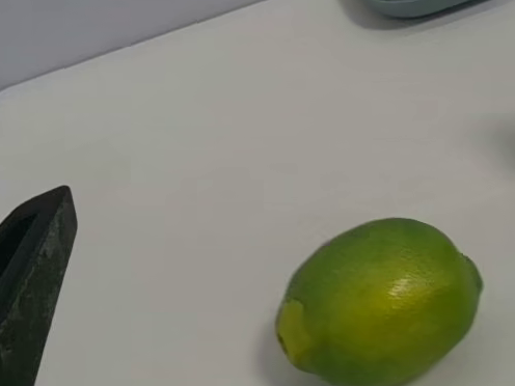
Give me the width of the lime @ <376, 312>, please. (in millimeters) 76 millimeters
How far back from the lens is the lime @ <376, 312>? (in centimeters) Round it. 25 centimeters
